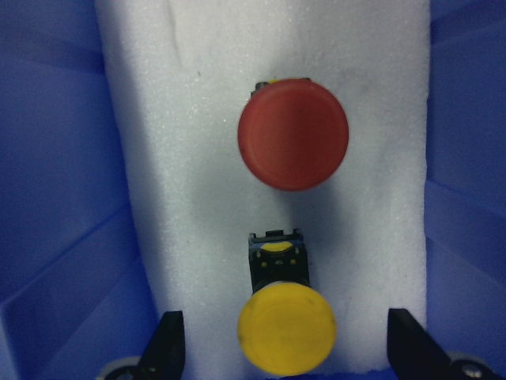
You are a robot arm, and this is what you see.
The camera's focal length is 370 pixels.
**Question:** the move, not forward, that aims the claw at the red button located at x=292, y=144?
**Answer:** That's 0.000 m to the right and 0.077 m up.

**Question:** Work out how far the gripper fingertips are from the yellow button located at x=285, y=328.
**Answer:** About 0.023 m straight-line.

